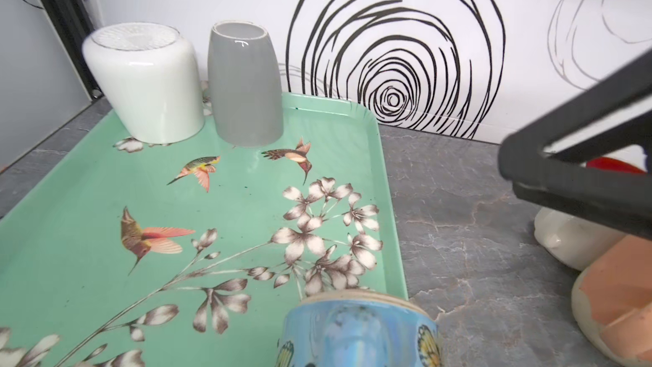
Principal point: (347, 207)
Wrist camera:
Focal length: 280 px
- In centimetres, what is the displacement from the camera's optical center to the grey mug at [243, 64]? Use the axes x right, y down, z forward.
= (-10.1, -13.8, 27.7)
